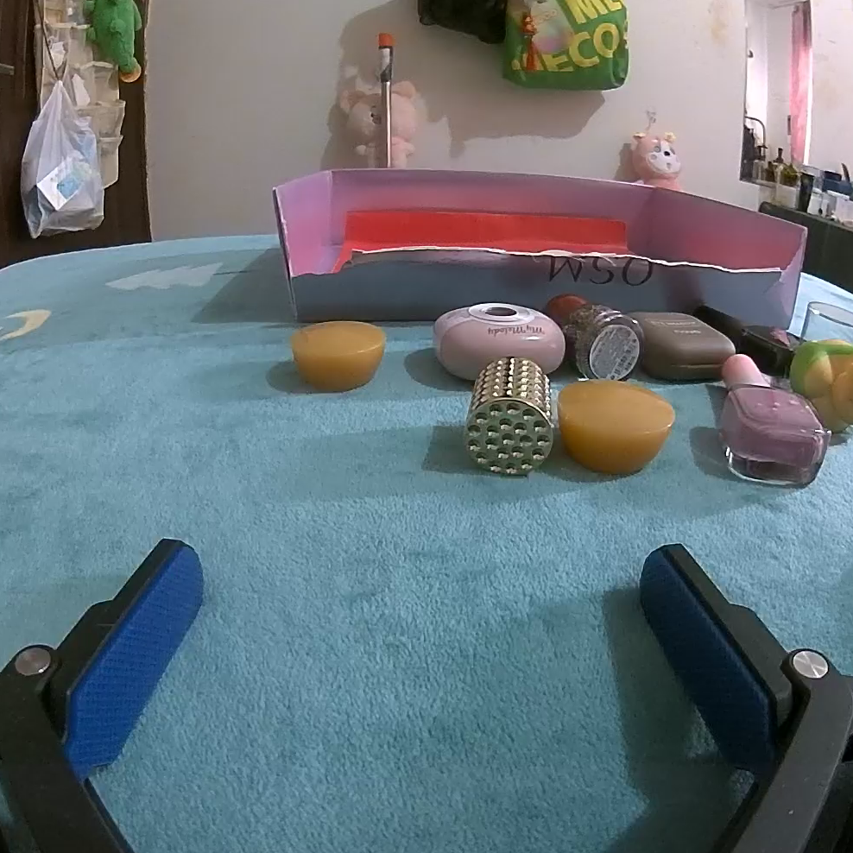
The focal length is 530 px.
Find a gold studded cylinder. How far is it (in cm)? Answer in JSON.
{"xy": [511, 427], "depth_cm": 14.5}
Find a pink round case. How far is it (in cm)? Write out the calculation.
Pixel: (468, 338)
Opposite edges: (434, 345), (562, 334)
Span in pixels = √((562 - 434)² + (345 - 334)²) = 128 px
Actual span ≈ 5.0 cm
Depth = focal length × actual span / span in pixels = 530 × 5.0 / 128 = 20.7 cm
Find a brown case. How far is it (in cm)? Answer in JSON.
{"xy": [684, 346], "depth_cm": 20.5}
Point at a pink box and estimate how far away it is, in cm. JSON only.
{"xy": [698, 249], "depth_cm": 38.9}
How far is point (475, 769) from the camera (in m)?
0.072
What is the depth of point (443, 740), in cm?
7.8
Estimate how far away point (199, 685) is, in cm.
8.4
